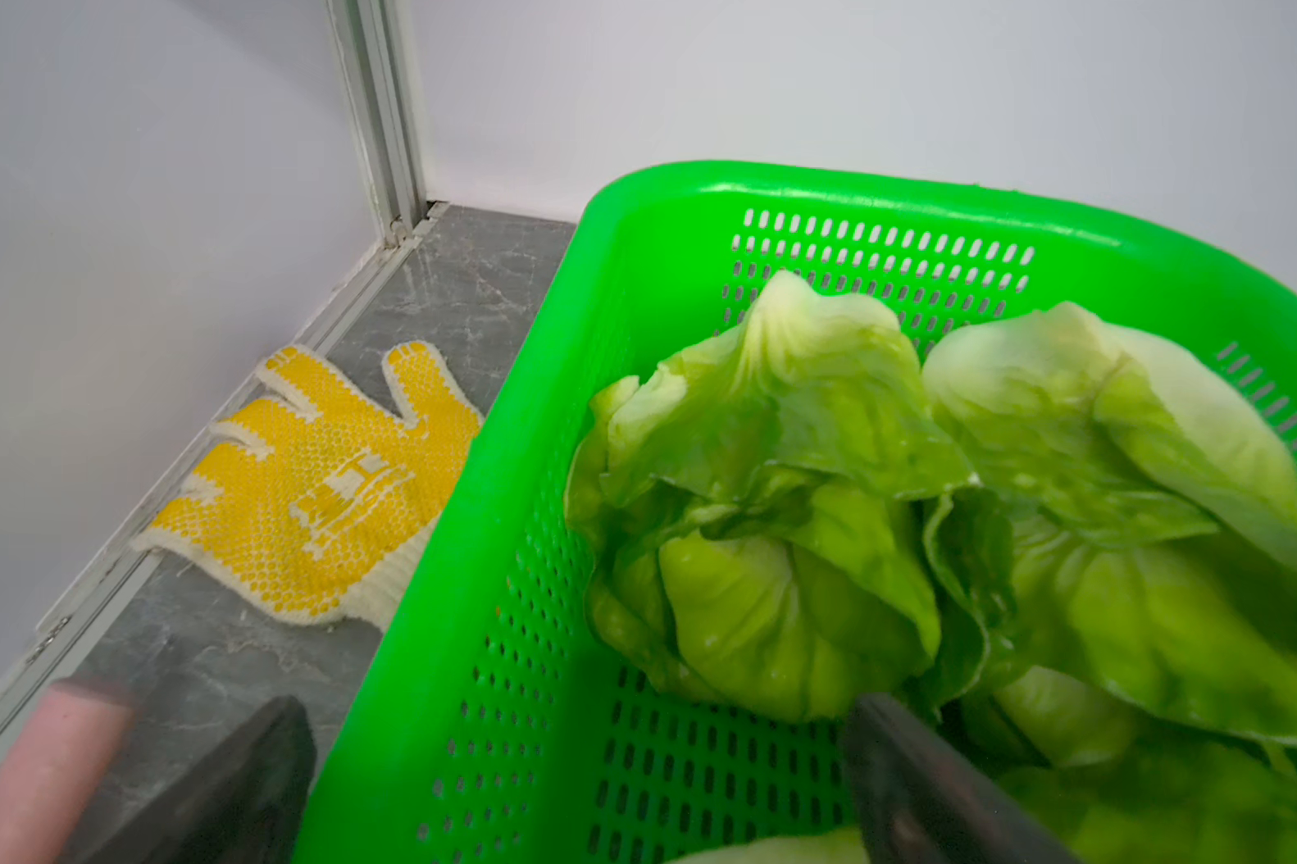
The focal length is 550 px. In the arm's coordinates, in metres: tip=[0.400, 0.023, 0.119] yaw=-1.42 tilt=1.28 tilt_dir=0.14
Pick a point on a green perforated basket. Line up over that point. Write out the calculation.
Green perforated basket: at (519, 779)
Going straight down, the gripper lands at: (558, 860)
Gap right in the image ≈ -0.012 m
Gap up in the image ≈ 0.013 m
Image right, in the arm's axes = (cos(yaw), sin(yaw)) = (cos(-1.42), sin(-1.42)) = (0.150, -0.989)
Image up, in the arm's axes = (-sin(yaw), cos(yaw)) = (0.989, 0.150)
Move = gap right * image right + gap up * image up = -0.012 * (0.150, -0.989) + 0.013 * (0.989, 0.150) = (0.011, 0.014) m
Goal = tip + move = (0.400, 0.023) + (0.011, 0.014) = (0.411, 0.037) m
Length of the move = sqrt(0.011^2 + 0.014^2) = 0.018 m
Lined up already (within 0.02 m)? 0.018 < 0.02, so yes
